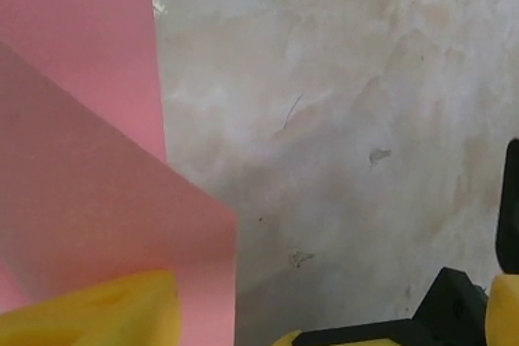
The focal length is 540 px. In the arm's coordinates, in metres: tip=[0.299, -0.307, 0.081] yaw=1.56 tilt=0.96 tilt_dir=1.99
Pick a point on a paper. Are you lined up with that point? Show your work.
Paper: pixel (35, 173)
Going straight down, the gripper lands at: (127, 221)
Offset right in the picture: about -0.036 m
Offset up in the picture: about 0.024 m
Picture right, in the arm's axes = (cos(yaw), sin(yaw)) = (cos(1.56), sin(1.56)) = (0.011, 1.000)
Picture up, in the arm's axes = (-sin(yaw), cos(yaw)) = (-1.000, 0.011)
Move = offset right * picture right + offset up * picture up = -0.036 * (0.011, 1.000) + 0.024 * (-1.000, 0.011) = (-0.024, -0.036) m
New position = tip + move = (0.299, -0.307) + (-0.024, -0.036) = (0.275, -0.343) m
Length of the move = sqrt((-0.024)^2 + (-0.036)^2) = 0.043 m
Lined up (within 0.02 m)? 0.043 >= 0.02, so no
